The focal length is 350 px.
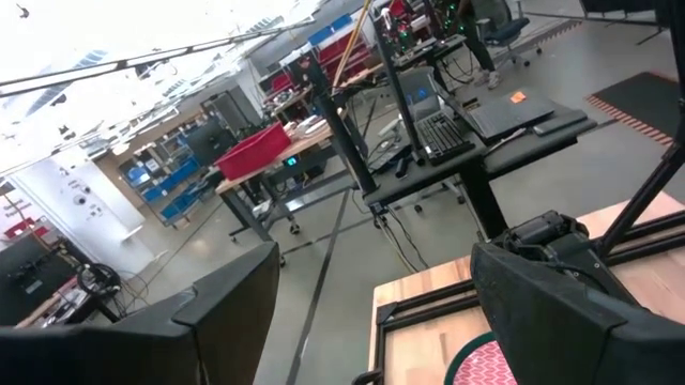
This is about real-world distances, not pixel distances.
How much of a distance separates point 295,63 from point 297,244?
2984 mm

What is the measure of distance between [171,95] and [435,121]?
477.8cm

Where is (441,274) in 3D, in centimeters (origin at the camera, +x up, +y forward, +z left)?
(-21.6, 95.6, -26.5)

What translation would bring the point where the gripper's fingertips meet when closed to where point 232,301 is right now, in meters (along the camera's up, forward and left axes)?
(-0.003, -0.038, 0.033)

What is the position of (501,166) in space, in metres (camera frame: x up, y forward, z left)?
(0.100, 1.156, -0.521)

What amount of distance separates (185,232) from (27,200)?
204.2 centimetres

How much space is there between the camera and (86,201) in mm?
4967

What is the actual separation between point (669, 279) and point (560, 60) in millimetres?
4535

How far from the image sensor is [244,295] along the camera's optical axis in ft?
0.252

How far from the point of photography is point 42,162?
4624 millimetres

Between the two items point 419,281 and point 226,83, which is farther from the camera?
point 226,83

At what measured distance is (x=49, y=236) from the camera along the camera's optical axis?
7.939 feet

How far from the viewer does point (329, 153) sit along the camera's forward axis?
132.45 inches

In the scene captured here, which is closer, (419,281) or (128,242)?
(419,281)

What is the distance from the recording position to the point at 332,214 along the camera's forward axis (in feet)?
12.540

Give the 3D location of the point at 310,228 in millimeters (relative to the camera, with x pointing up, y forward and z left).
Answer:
(-353, 3806, 379)

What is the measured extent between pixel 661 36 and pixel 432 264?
346.6 centimetres

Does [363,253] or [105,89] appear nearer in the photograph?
[363,253]

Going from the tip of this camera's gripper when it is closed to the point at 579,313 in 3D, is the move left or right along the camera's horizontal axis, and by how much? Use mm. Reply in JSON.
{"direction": "right", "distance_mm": 34}

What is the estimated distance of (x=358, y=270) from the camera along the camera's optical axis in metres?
2.728

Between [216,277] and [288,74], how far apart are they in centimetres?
561.6

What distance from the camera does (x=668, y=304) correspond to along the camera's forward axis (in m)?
0.605

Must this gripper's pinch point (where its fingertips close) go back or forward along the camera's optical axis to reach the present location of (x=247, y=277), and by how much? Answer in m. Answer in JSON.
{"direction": "back", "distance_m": 0.030}

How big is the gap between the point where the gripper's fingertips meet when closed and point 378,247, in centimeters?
277.0

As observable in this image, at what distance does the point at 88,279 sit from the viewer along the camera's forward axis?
236.6 cm

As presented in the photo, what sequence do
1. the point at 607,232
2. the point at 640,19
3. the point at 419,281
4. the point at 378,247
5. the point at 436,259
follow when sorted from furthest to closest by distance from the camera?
the point at 640,19 → the point at 378,247 → the point at 436,259 → the point at 419,281 → the point at 607,232

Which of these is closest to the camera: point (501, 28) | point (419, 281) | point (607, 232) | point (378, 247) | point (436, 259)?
point (607, 232)
